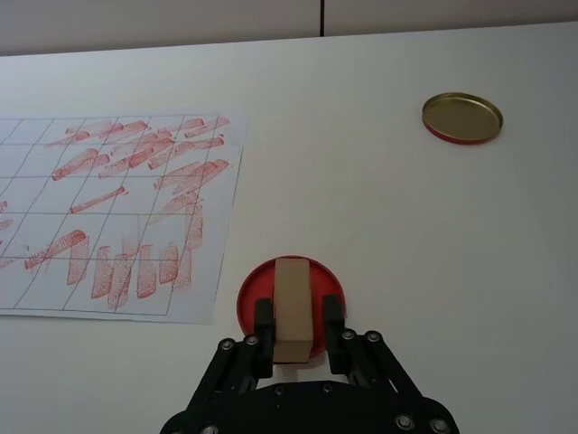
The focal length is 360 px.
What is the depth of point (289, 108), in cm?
33.1
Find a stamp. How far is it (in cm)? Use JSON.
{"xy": [293, 306], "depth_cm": 16.4}
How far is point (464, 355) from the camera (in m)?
0.196
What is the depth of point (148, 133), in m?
0.319
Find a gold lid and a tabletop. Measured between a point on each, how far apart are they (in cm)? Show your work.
Gold lid: at (461, 117), depth ≈ 30.9 cm
Tabletop: at (405, 226), depth ≈ 25.1 cm
Offset in the image plane ≈ 11.7 cm
Depth offset = 30.9 - 25.1 = 5.8 cm
Straight-line distance = sqrt(offset in the image plane^2 + depth offset^2) = sqrt(11.7^2 + 5.8^2) = 13.1 cm
